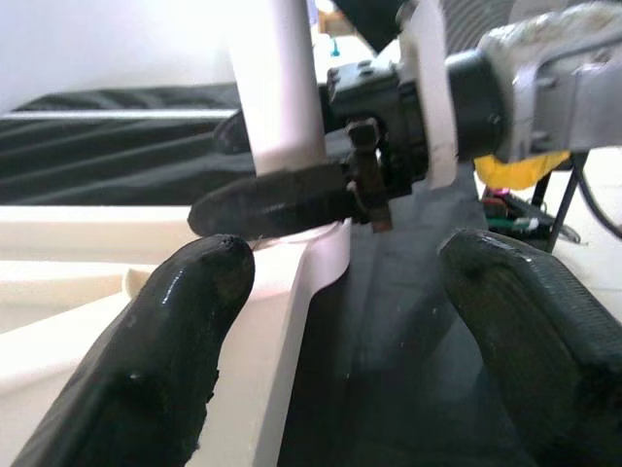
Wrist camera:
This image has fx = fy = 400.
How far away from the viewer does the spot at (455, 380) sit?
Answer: Somewhere near 18.2 centimetres.
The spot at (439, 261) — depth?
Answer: 10.6 centimetres or so.
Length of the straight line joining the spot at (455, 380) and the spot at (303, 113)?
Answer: Just about 14.1 centimetres.
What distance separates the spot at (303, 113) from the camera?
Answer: It's roughly 17.9 centimetres from the lens.
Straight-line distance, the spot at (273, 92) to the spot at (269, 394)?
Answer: I'd say 12.8 centimetres.
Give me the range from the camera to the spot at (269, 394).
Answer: 16.3 centimetres, roughly.
